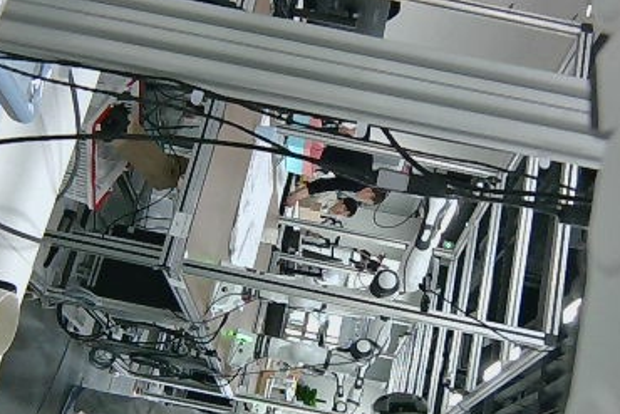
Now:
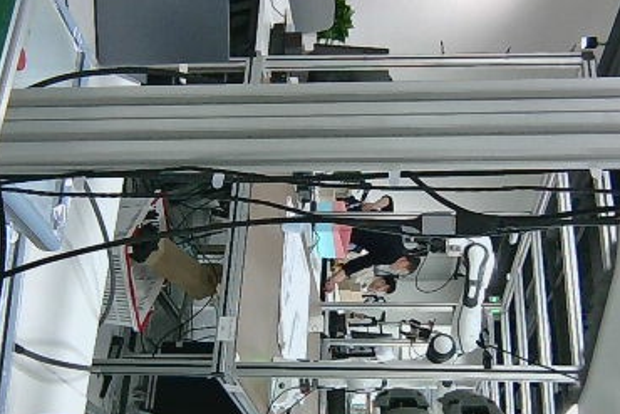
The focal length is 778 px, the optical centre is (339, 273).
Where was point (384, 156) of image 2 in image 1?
[360, 108]
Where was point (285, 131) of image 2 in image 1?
[272, 65]
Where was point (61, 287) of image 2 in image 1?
[25, 156]
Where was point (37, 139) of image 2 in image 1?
[33, 21]
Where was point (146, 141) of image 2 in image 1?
[138, 46]
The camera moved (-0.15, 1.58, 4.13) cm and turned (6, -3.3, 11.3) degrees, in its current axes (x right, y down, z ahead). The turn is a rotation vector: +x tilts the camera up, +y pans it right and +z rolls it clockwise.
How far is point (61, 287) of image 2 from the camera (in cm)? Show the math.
In image 1: (25, 156)
Lens distortion: small
With the camera's turn undone = (25, 156) rotated by (-6, 3.3, -11.3) degrees = (69, 297)
Shift in y = 297 - 287 = 10 px
Pixels from centre = 297 - 273 = 24 px
Depth = (focal length * move down - pixels from centre * move ahead) / shift = (778 * 1.58 - 24 * 4.13) / 10 = (1229.24 - 99.12) / 10 = 1130.12 / 10 = 113.0 cm
